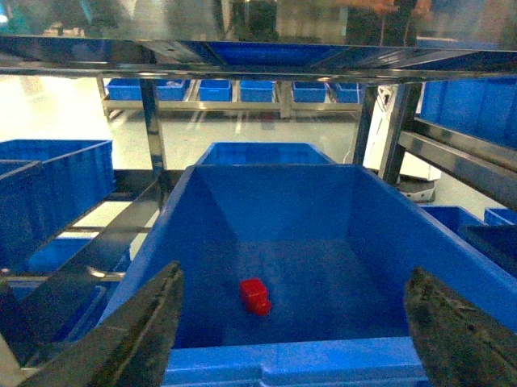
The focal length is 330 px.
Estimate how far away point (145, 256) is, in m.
0.311
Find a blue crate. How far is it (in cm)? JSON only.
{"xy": [453, 267], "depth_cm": 35.1}
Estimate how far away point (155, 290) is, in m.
0.083
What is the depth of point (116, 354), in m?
0.065
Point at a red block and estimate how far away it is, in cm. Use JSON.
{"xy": [254, 296], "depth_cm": 47.7}
